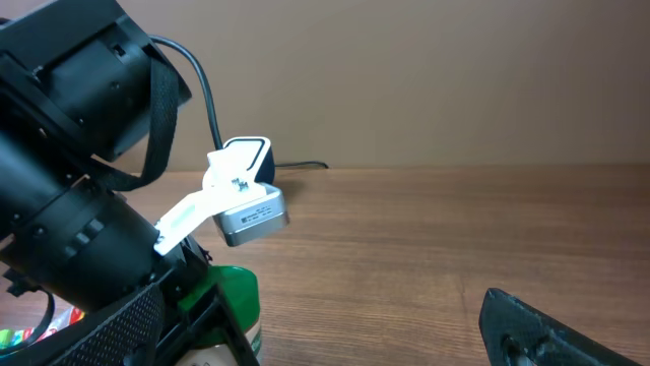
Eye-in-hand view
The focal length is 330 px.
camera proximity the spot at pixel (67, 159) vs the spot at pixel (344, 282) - the spot at pixel (67, 159)
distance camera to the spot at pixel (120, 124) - 0.17 metres
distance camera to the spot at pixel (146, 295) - 0.09 metres
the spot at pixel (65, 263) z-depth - 0.15 metres
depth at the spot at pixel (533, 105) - 0.54 metres
